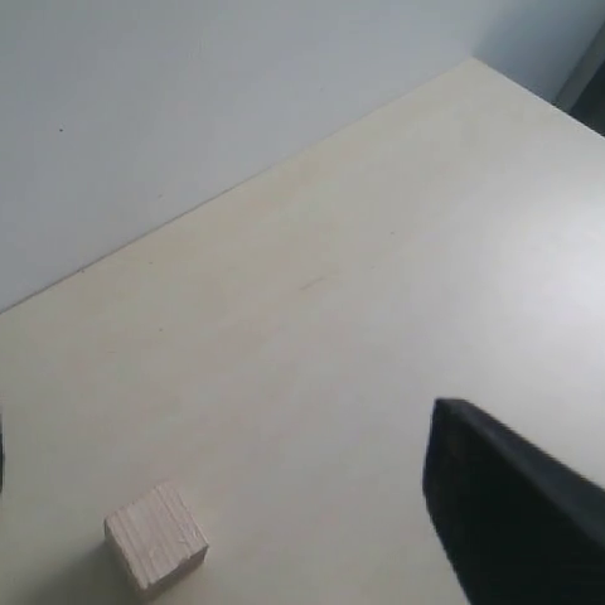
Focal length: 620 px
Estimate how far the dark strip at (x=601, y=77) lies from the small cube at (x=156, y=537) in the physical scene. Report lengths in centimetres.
Approximately 126 centimeters

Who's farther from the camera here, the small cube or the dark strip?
The dark strip

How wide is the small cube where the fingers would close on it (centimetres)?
Approximately 5 centimeters

